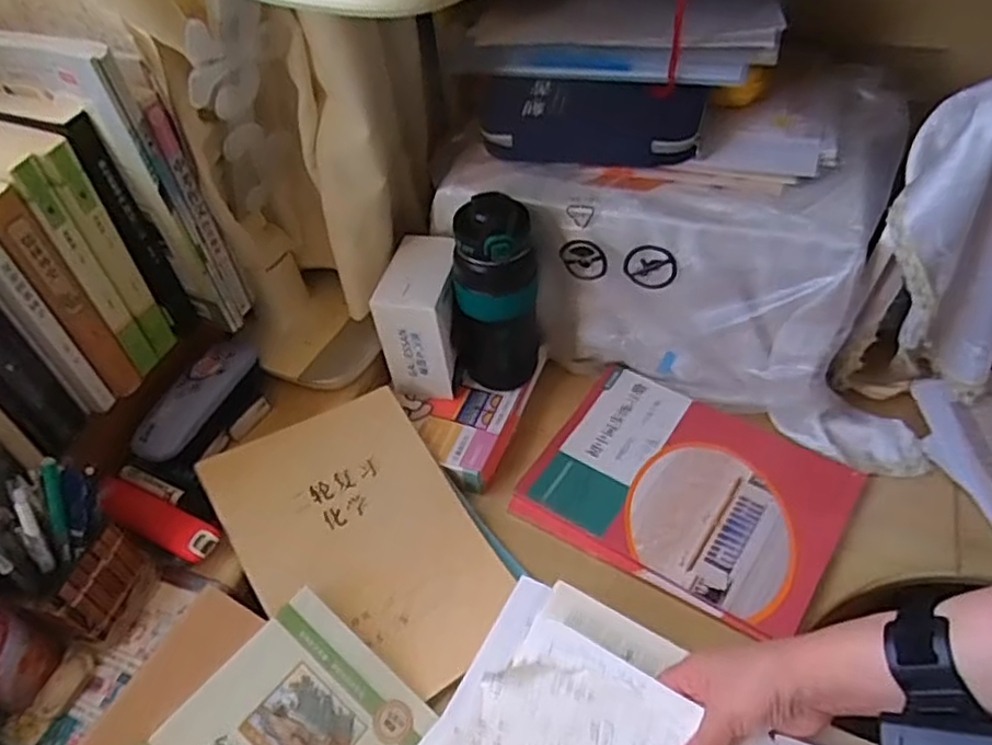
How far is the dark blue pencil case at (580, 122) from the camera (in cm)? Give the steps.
Edges: (478, 116), (701, 127)
Actual span ≈ 22.3 cm
Span in the image = √((701 - 478)² + (127 - 116)²) = 223 px
Focal length ≈ 710 px
Distance from the camera = focal length · actual span / span in the image = 710 · 22.3 / 223 = 71.0 cm
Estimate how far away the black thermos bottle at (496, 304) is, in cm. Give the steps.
Edges: (491, 191), (499, 391)
Actual span ≈ 20.7 cm
Span in the image = √((499 - 491)² + (391 - 191)²) = 200 px
Distance from the camera = focal length · actual span / span in the image = 710 · 20.7 / 200 = 73.5 cm
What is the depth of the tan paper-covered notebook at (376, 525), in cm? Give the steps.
Edges: (281, 430), (449, 685)
Actual span ≈ 29.2 cm
Span in the image = √((449 - 281)² + (685 - 430)²) = 305 px
Distance from the camera = focal length · actual span / span in the image = 710 · 29.2 / 305 = 68.0 cm
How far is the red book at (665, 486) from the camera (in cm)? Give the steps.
Edges: (556, 432), (826, 568)
Actual span ≈ 31.2 cm
Span in the image = √((826 - 556)² + (568 - 432)²) = 302 px
Distance from the camera = focal length · actual span / span in the image = 710 · 31.2 / 302 = 73.4 cm
